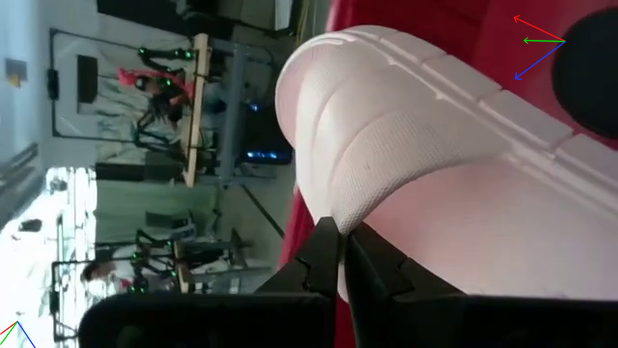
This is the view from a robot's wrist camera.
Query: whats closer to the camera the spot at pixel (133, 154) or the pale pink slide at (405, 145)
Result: The pale pink slide at (405, 145) is the nearer one.
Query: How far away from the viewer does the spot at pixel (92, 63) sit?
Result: 3.01 m, roughly.
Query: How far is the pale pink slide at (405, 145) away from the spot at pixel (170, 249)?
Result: I get 3.79 m.
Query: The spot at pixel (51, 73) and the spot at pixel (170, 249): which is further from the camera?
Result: The spot at pixel (170, 249).
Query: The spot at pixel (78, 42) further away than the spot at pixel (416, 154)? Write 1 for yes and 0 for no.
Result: 1
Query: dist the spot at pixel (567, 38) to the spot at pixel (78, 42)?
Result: About 3.72 m apart.
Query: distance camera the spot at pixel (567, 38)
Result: Looks like 0.28 m.
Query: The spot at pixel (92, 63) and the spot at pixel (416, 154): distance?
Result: About 3.80 m apart.
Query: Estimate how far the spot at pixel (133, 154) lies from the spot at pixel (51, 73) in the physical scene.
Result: They're about 1.27 m apart.
